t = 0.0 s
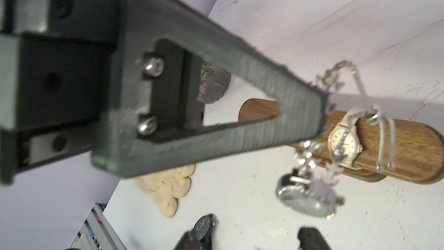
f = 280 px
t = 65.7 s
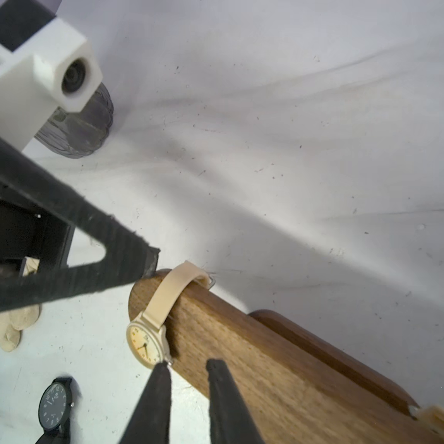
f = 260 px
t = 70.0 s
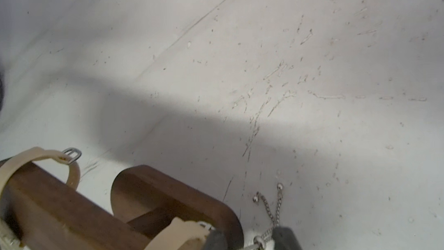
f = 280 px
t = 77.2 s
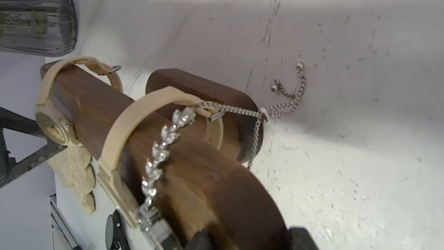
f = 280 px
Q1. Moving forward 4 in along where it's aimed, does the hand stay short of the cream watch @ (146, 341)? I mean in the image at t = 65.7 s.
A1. no

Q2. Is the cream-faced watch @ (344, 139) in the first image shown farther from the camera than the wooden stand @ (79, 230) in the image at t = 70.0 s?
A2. yes

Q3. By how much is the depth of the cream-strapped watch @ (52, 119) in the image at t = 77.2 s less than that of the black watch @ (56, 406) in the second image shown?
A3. 2.6 in

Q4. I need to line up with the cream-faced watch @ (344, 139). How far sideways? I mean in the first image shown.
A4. right: 3.7 in

